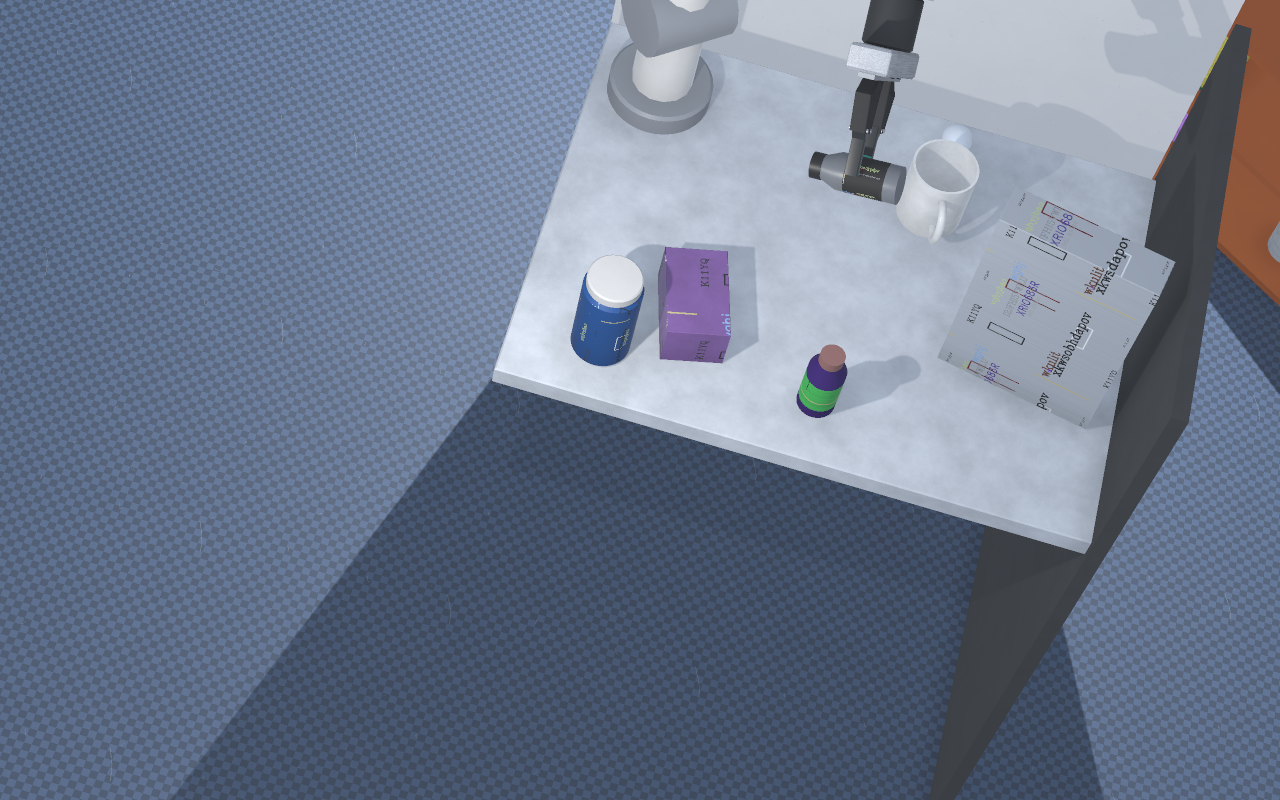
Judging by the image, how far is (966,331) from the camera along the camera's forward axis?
317.7cm

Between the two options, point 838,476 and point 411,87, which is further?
point 411,87

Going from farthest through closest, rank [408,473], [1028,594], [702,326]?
[408,473]
[1028,594]
[702,326]

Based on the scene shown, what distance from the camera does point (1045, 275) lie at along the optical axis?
3.03m

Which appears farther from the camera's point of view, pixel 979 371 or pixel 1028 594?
pixel 1028 594

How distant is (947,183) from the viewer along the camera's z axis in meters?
3.36

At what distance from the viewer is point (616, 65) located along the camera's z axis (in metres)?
3.36

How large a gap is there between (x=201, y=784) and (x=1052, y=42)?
1.54m

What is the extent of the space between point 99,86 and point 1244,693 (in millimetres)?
2044

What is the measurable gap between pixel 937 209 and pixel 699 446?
926 mm

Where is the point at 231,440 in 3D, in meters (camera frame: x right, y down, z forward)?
(-0.614, 0.061, 3.999)

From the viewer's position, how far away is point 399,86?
4391mm

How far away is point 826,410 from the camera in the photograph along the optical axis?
124.46 inches

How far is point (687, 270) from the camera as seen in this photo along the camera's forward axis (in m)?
3.18

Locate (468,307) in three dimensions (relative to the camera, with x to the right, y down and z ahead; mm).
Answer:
(-270, -145, 4185)

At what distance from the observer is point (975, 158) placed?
3290mm

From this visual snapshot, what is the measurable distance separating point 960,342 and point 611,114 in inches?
21.21
